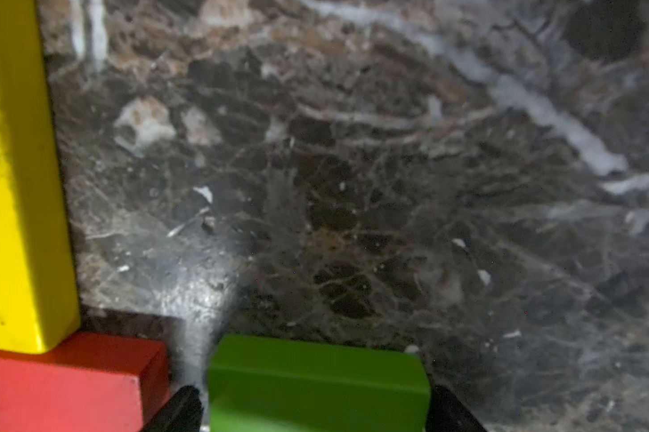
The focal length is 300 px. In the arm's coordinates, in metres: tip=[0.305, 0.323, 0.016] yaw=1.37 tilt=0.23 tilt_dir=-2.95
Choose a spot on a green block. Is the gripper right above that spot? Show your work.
Green block: at (317, 396)
Spot straight below the gripper: (311, 395)
Offset right in the picture ≈ 0.003 m
Offset up in the picture ≈ 0.011 m
Picture right, in the arm's axes = (cos(yaw), sin(yaw)) = (cos(1.37), sin(1.37)) = (0.199, 0.980)
Picture up, in the arm's axes = (-sin(yaw), cos(yaw)) = (-0.980, 0.199)
Move = offset right · picture right + offset up · picture up = 0.003 · (0.199, 0.980) + 0.011 · (-0.980, 0.199) = (-0.010, 0.005) m
Goal = tip + move = (0.305, 0.323) + (-0.010, 0.005) = (0.295, 0.328) m
Distance to move = √((-0.010)² + 0.005²) = 0.011 m
Lined up (within 0.02 m)? 0.011 < 0.02, so yes
